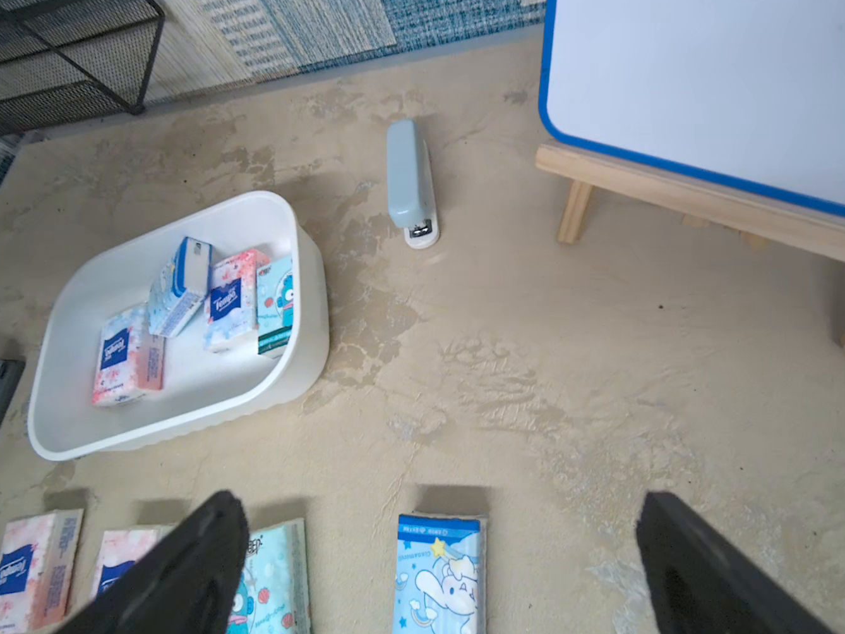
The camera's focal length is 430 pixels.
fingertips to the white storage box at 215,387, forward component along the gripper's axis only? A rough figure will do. 23 centimetres
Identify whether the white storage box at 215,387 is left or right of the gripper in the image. Left
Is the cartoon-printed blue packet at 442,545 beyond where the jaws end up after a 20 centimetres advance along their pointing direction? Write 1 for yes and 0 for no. 0
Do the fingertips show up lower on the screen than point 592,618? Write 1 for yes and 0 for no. 0
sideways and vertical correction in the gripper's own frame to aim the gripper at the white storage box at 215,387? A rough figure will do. Left by 20 centimetres; down by 16 centimetres
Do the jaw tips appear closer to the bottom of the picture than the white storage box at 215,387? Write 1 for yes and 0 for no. 1
